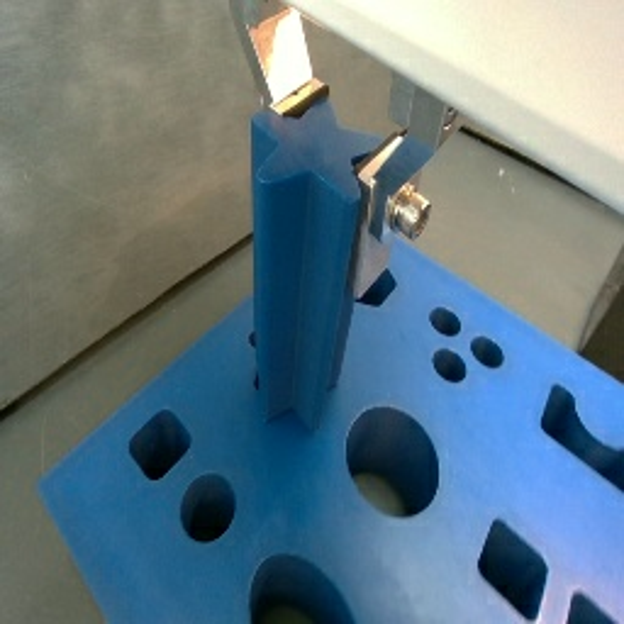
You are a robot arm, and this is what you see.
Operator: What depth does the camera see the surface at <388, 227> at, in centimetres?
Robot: 12 cm
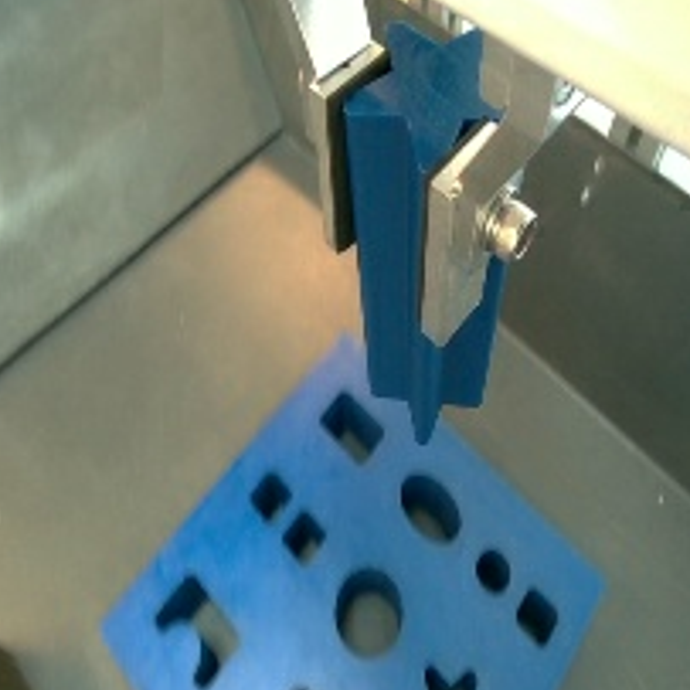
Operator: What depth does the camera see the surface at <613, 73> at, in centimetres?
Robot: 7 cm
